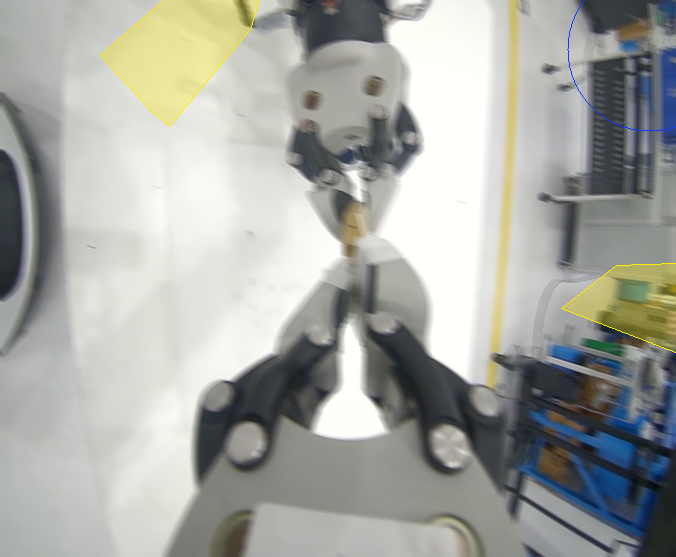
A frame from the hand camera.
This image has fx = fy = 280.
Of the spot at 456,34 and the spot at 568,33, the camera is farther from the spot at 568,33.
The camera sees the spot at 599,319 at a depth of 398.4cm.
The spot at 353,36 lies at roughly 15.6cm from the camera.
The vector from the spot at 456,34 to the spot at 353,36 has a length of 40.5cm.
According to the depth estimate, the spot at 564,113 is 252.1cm from the camera.
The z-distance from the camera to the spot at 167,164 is 24.1cm.
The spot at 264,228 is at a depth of 29.6cm.
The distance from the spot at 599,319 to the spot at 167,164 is 562.0cm.
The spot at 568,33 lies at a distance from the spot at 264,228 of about 428.7cm.
